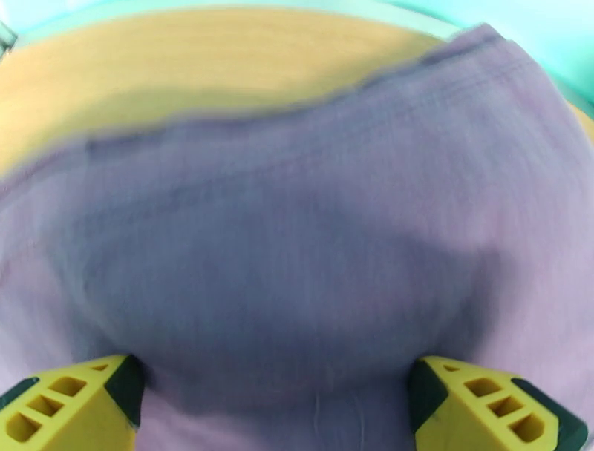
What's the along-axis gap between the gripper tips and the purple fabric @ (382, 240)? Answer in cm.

2.0 centimeters

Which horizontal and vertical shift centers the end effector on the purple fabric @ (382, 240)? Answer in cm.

2.9 centimeters to the right and 4.0 centimeters up

